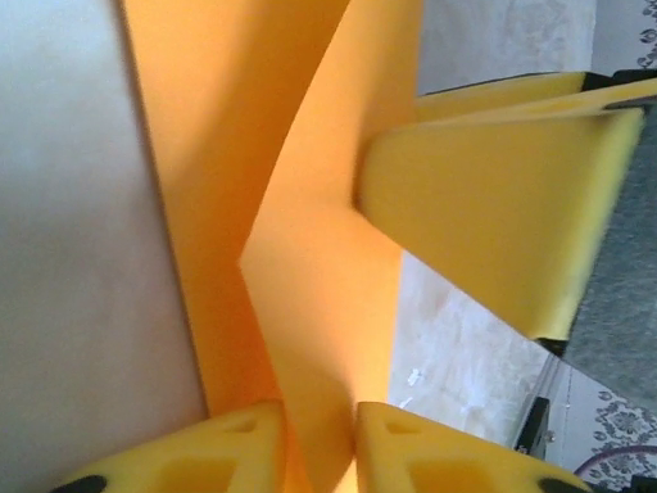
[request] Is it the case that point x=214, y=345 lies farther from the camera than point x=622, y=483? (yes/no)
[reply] No
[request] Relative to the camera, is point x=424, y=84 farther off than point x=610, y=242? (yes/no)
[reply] Yes
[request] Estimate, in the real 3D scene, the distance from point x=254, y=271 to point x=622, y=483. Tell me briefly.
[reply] About 725 mm.
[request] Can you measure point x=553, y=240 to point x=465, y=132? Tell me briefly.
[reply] Roughly 20 mm.
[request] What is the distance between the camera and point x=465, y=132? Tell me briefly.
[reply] Maybe 74 mm.
